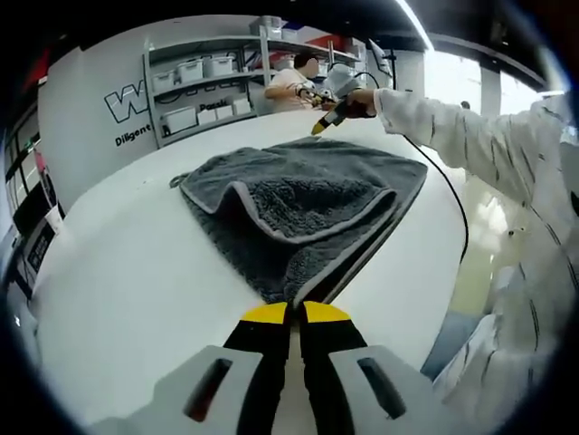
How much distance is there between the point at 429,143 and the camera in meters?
0.311

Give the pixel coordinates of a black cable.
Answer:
[456, 198]

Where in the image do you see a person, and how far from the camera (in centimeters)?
[295,87], 133.6 centimeters

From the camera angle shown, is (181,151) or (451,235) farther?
(181,151)

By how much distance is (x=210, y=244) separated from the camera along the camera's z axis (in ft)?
0.613

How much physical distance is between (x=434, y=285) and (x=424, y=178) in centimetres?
23.3

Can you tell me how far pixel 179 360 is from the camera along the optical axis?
9.0cm

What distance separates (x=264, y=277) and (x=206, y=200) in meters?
0.155

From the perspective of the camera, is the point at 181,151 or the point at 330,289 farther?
the point at 181,151

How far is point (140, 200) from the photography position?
30.5cm

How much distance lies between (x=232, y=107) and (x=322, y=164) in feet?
9.662

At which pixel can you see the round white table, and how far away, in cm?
[135, 272], 15.5 cm

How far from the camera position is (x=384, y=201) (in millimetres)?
205

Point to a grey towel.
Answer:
(298, 204)

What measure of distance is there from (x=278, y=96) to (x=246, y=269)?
1660 mm

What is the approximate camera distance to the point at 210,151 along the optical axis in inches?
20.03

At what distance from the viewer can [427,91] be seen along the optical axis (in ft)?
10.291

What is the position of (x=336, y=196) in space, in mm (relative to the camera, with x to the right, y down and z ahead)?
(45, -24, 200)

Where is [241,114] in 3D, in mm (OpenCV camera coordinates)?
(-777, -1540, 2480)

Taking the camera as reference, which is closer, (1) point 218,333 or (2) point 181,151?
(1) point 218,333

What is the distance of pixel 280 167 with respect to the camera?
293mm
